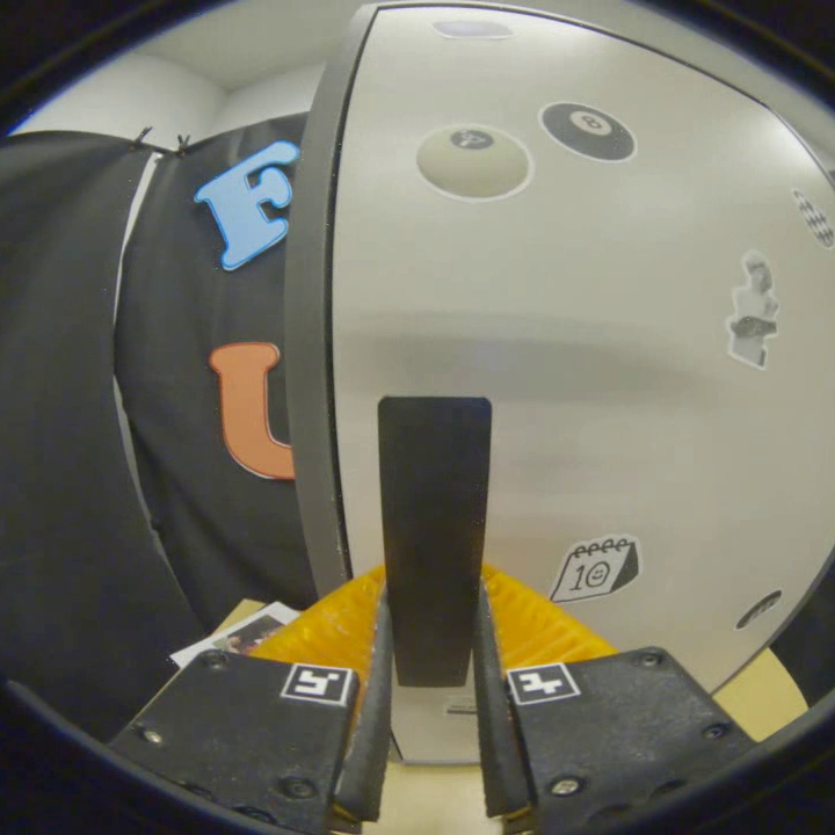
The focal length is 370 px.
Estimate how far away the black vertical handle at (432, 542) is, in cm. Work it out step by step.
True span ≈ 3.0 cm
Edges: (384, 542), (483, 542)
Apparent span = 483 − 384 = 99 px
Depth = focal length × true span ÷ apparent span = 370 × 3.0 ÷ 99 = 11.2 cm
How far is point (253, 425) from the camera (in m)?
0.67
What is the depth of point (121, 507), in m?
0.61
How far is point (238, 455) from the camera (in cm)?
67.8
